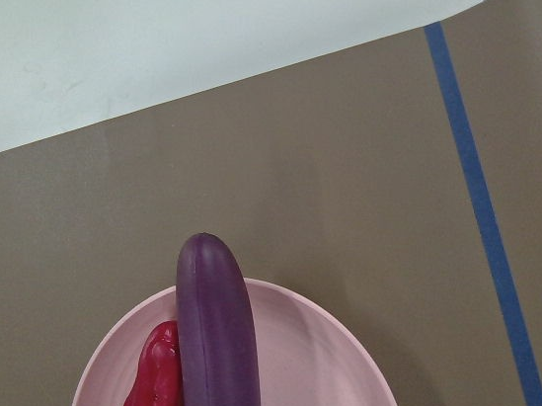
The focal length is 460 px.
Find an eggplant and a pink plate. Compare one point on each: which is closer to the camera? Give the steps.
Eggplant: pixel (217, 337), depth ~ 22.4 cm
Pink plate: pixel (327, 398), depth ~ 26.6 cm
Compare the depths: 22.4 < 26.6
Answer: eggplant
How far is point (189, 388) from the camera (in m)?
0.234
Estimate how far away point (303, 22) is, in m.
0.404
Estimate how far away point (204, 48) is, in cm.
42.5
